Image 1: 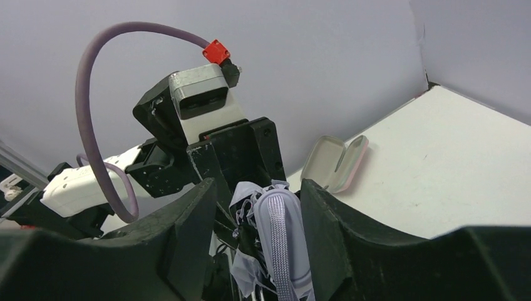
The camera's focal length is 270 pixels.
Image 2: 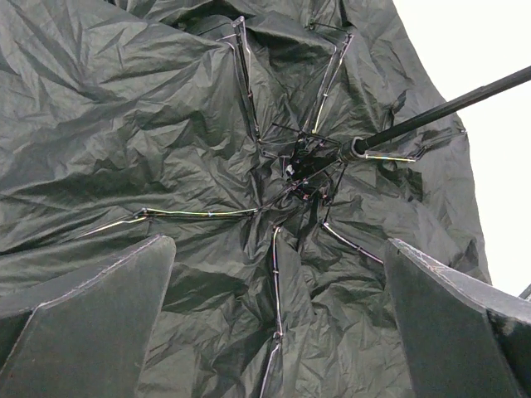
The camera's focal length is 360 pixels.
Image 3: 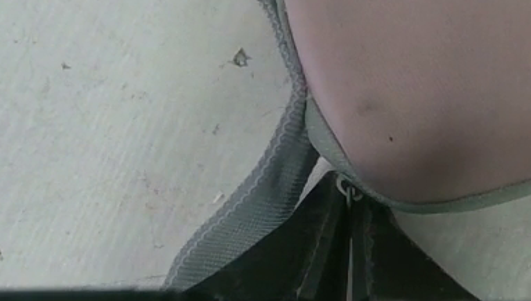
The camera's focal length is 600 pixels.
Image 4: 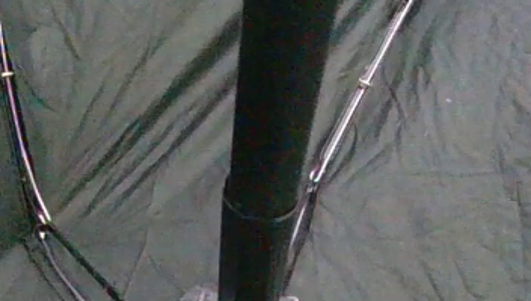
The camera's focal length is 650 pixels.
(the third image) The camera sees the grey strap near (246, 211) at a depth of 15.4 centimetres.
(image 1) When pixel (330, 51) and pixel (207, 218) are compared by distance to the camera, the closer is pixel (207, 218).
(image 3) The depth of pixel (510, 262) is 14.1 centimetres.
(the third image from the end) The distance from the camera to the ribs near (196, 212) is 37.3 centimetres.
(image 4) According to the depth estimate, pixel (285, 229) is 9.9 centimetres from the camera.
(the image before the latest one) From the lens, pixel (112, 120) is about 17.6 centimetres away.
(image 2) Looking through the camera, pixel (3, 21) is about 30.4 centimetres away.
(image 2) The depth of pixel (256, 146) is 43.2 centimetres.
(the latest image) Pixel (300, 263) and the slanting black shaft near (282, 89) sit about 31.4 centimetres from each other.
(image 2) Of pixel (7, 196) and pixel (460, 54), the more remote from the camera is pixel (460, 54).
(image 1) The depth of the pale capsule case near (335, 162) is 76.4 centimetres.
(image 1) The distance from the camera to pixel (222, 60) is 22.1 centimetres.
